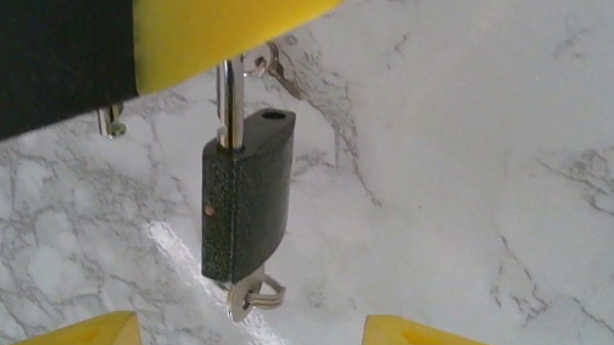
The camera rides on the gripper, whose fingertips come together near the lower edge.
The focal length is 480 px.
(1) Which way, up or down in its own camera frame, should the end effector shift to point directly at the shackle at <225, 106>?
Solution: Go up to aim at the shackle at <225, 106>.
(2) From the fingertips, how far forward (along the gripper axis) is the padlock at <246, 204>? Roughly is fine.
Solution: Roughly 8 millimeters ahead of the tips.
(3) Along the gripper's forward direction, how far do the fingertips have left to the shackle at <225, 106>? Roughly is fine.
Solution: 10 millimeters.
(4) pointing line of jaws within 10 millimeters of the padlock at <246, 204>
(yes/no)
Solution: No.
